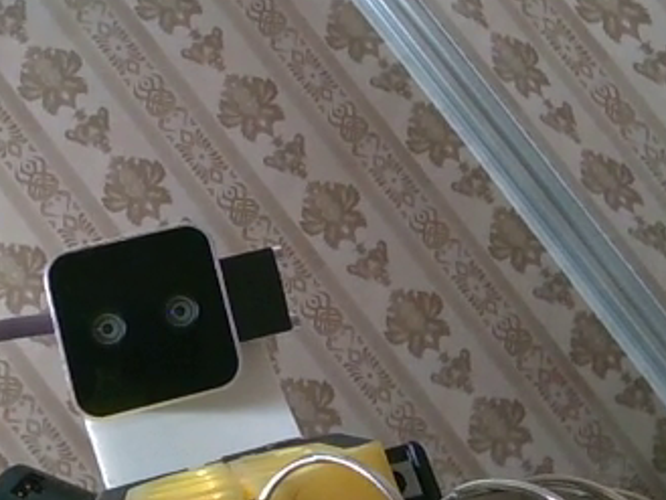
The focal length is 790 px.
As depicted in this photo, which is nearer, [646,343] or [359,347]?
[359,347]

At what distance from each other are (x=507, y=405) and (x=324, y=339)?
0.645 feet

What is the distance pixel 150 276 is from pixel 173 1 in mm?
657

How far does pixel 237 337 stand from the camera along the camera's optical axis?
199mm

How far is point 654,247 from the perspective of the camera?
78.2 cm

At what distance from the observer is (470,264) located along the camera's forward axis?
82.7 centimetres

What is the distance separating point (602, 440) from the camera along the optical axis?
0.842 meters

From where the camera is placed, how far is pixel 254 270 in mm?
205

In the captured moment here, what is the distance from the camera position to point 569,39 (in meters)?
0.685

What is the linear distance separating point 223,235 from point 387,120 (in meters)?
0.207

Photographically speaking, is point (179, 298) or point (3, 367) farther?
point (3, 367)

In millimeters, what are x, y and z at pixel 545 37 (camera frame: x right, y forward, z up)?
(179, 705, 182)

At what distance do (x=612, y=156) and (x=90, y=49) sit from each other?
1.638 ft

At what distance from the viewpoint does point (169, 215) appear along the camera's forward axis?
0.759 metres

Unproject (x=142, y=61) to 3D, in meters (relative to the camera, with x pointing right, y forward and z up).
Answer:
(-0.189, 0.768, 0.188)

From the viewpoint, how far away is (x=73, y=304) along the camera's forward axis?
0.602 feet

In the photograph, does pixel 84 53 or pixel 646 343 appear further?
pixel 646 343

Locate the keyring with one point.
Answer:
(345, 470)
